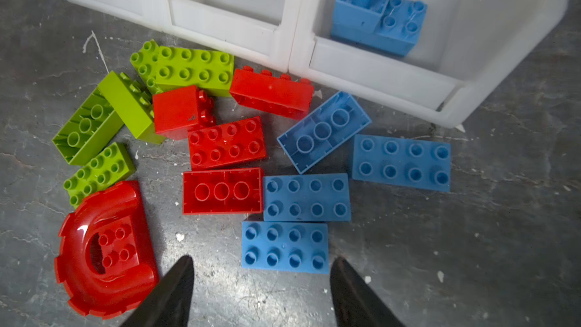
Q: Copying the photo's arrangement of the stud-up blue brick located at (407,162) and the green brick located at (96,123) onto a shelf, which side would the stud-up blue brick located at (407,162) occupy, left or right?
A: Right
Q: With x increasing toward the image's left edge, which of the stud-up blue brick located at (407,162) or the green brick located at (96,123) has the larger x?
A: The green brick
